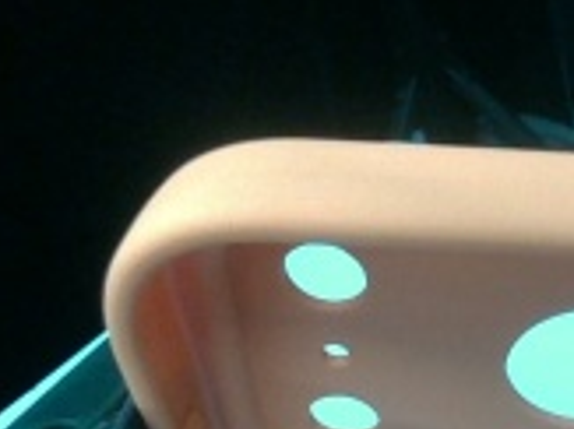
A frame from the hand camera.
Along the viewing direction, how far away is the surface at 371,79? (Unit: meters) The depth at the surface at 371,79 is 1.57 m.
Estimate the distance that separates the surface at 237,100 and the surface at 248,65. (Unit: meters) Going straight from the surface at 237,100 to the surface at 248,65 covers 0.06 m.
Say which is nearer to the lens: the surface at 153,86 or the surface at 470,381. In the depth comparison of the surface at 153,86 and the surface at 470,381, the closer one is the surface at 470,381.
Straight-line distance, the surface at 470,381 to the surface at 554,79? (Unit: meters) distance from the surface at 470,381 to the surface at 554,79 is roughly 1.52 m
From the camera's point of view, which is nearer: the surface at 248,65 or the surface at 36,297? Looking at the surface at 248,65 and the surface at 36,297, what sits nearer the lens is the surface at 36,297.
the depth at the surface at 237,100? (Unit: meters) Seen from the camera, the surface at 237,100 lies at a depth of 1.34 m.
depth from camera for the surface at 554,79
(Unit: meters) The picture puts the surface at 554,79 at a depth of 1.47 m.
